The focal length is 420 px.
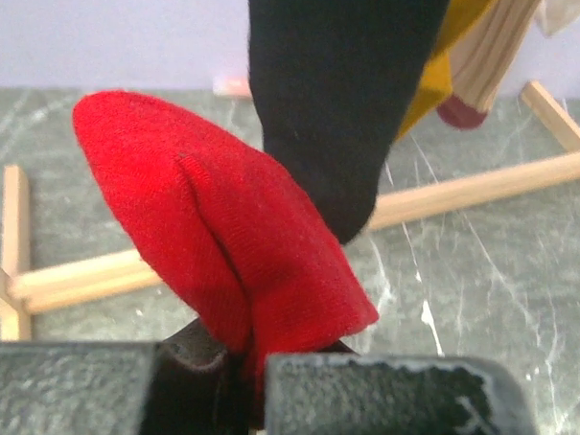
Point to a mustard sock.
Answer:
(445, 78)

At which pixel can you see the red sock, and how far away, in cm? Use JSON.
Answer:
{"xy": [233, 240], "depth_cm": 8.1}

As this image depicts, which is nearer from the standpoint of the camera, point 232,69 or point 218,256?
point 218,256

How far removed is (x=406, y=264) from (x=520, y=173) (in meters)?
0.146

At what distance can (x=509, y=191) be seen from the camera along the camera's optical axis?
1.396ft

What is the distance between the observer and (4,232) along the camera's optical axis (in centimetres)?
33.0

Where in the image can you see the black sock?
[339, 97]

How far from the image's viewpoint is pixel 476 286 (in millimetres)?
379

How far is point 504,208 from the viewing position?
436 millimetres

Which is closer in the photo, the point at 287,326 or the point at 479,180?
the point at 287,326

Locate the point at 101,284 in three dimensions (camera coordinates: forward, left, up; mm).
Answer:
(322, 149, -53)

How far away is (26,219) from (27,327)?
10.2 centimetres

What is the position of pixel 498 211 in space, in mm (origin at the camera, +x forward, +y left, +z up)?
(432, -217, 6)

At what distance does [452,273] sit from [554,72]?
327 mm

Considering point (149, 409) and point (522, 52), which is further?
point (522, 52)

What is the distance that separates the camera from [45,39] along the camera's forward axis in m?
0.425

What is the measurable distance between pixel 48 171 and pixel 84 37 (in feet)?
0.481

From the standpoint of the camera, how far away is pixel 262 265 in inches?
3.23

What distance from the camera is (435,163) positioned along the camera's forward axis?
18.16 inches

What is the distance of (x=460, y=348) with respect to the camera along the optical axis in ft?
1.129
